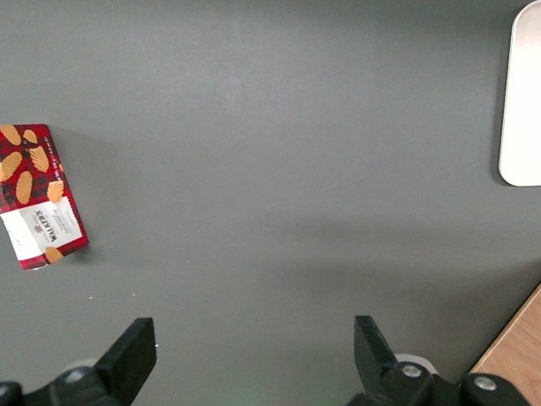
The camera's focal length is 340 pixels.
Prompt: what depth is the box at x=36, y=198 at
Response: Around 53.7 centimetres.

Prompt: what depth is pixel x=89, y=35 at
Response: Around 53.7 centimetres.

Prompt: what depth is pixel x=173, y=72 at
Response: Around 54.0 centimetres.

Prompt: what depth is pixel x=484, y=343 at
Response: Around 59.8 centimetres.

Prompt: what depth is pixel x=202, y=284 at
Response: Around 61.0 centimetres.

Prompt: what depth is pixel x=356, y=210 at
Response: Around 56.4 centimetres.

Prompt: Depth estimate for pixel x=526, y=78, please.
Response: Approximately 50.3 centimetres.

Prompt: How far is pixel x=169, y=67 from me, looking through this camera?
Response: Around 53.9 centimetres.

